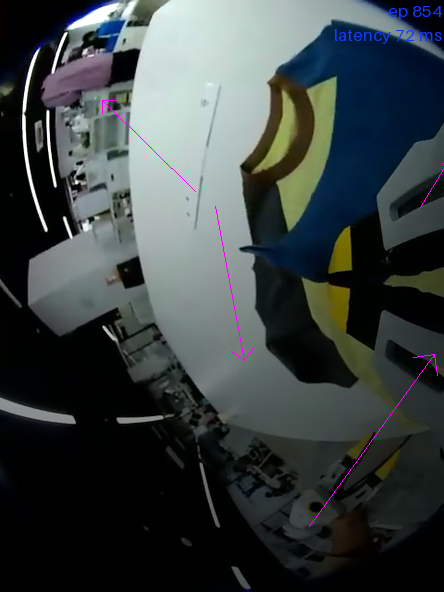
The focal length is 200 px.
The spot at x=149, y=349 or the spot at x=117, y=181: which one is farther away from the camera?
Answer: spot at x=149, y=349
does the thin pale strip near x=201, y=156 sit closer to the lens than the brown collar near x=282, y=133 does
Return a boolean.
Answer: false
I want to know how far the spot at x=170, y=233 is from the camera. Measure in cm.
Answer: 51.4
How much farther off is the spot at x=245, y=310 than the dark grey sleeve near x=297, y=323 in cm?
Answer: 12.5
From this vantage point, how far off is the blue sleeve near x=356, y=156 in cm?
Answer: 11.5
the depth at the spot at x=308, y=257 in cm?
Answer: 12.1
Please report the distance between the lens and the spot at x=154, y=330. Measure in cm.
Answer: 469.6
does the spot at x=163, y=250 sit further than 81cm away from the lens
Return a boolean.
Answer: false
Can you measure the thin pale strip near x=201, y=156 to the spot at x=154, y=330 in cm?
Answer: 509.1
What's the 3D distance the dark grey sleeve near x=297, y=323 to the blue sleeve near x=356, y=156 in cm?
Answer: 20.0
